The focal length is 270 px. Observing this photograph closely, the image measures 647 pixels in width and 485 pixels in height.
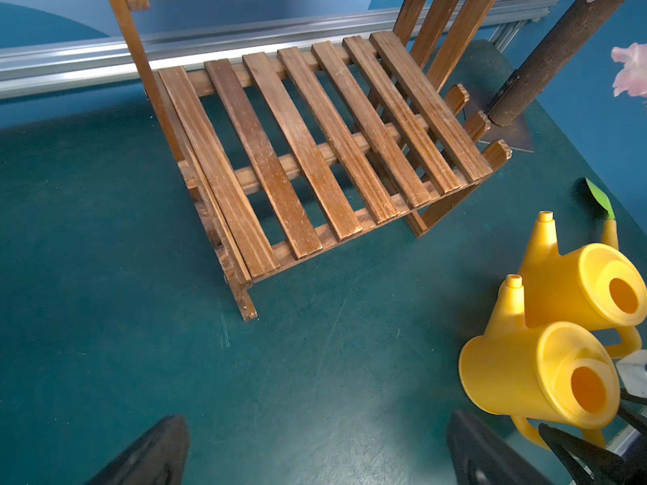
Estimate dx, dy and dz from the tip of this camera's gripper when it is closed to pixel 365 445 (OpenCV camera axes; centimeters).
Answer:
(5.0, 16.6, 21.4)

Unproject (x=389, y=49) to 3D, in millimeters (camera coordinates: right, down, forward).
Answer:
(77, -211, 331)

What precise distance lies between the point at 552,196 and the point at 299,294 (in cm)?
52.6

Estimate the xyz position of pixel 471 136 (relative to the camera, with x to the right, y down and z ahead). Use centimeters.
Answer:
(16.5, -10.9, 31.1)

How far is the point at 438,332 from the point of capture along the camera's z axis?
0.38 m

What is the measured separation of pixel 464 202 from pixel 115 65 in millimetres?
536

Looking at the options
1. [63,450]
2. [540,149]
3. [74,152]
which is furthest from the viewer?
[540,149]

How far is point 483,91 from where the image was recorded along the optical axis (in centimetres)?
60.0

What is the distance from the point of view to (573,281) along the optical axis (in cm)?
32.7

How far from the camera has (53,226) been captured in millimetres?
319

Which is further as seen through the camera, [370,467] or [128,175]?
[128,175]

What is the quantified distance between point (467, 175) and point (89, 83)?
0.46 m

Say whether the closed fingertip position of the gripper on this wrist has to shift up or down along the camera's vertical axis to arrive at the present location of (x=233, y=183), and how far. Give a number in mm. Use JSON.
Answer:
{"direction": "up", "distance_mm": 98}

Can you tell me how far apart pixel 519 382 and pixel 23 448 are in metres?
0.50

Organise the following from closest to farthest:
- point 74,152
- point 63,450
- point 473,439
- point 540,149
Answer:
point 473,439
point 63,450
point 74,152
point 540,149

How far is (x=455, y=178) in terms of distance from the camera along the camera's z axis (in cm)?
28.5

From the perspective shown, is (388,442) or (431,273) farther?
(431,273)

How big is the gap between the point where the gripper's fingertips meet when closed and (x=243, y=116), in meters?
0.23

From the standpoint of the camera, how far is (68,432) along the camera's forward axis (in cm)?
25.3

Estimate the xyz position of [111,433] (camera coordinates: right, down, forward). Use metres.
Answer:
(-0.213, 0.179, 0.259)

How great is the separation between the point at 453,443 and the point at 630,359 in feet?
1.14

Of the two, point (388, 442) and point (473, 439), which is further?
point (388, 442)

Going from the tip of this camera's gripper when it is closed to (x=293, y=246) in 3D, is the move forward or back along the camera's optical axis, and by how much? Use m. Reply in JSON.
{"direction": "forward", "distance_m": 0.123}

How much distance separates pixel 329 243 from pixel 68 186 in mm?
350

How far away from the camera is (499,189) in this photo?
506mm

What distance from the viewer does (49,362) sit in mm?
270

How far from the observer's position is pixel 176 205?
1.181 feet
